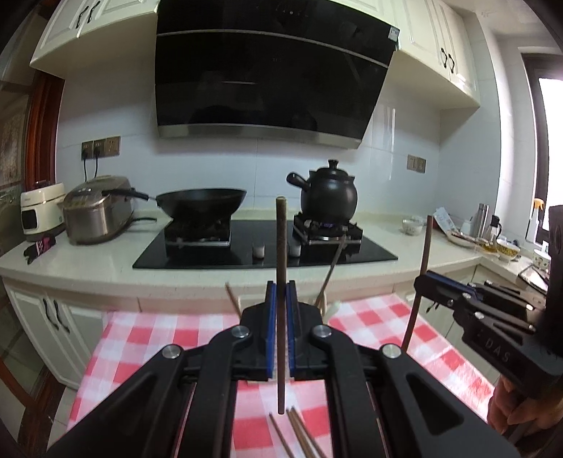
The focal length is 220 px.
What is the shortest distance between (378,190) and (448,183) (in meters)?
0.559

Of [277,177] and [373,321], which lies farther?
[277,177]

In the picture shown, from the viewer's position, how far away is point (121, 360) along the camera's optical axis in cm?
30.2

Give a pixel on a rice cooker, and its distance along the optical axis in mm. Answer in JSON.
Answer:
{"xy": [98, 212], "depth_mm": 564}

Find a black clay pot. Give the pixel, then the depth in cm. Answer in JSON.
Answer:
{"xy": [330, 194], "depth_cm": 72.4}

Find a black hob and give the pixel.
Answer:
[264, 249]

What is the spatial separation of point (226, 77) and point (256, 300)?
0.755 meters

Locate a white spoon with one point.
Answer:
(331, 308)

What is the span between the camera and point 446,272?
684 millimetres

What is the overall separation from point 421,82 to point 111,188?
1.496 meters

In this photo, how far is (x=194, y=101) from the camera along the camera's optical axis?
27.71 inches

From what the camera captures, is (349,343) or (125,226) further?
(125,226)

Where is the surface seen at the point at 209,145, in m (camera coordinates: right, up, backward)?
(-0.320, 0.374, -0.918)

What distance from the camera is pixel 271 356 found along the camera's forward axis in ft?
0.236

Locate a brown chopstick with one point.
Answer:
[281,241]

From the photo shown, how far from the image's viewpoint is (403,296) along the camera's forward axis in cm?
66.4

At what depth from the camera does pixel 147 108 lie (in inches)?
31.06

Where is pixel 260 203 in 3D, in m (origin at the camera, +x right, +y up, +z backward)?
(-0.099, 0.122, -1.049)

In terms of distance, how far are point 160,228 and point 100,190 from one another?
300 millimetres

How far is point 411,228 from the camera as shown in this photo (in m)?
0.940

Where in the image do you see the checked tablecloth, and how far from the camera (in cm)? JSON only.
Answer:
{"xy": [138, 339], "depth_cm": 37.0}

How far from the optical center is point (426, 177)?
1225 millimetres

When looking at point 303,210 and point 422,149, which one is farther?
point 422,149
